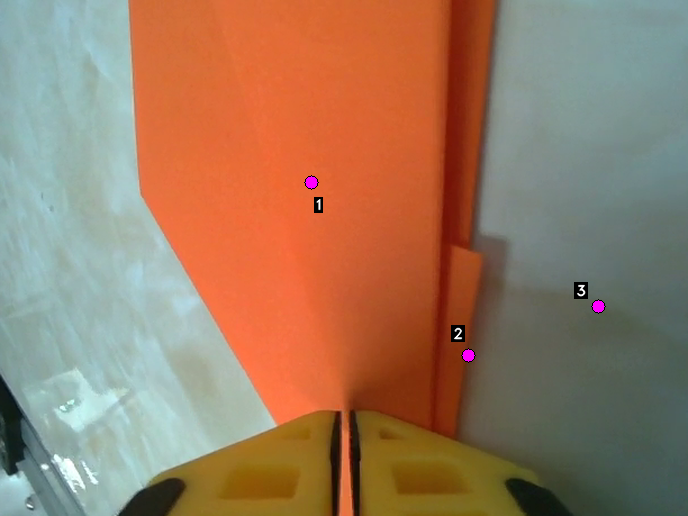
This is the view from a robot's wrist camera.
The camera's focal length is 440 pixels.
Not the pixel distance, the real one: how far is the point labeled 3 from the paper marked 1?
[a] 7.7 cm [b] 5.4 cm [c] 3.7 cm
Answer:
[b] 5.4 cm
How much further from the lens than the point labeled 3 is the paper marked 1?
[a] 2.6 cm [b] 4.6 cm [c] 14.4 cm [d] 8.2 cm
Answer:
[a] 2.6 cm
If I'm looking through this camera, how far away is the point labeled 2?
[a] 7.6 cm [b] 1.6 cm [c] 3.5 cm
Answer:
[a] 7.6 cm
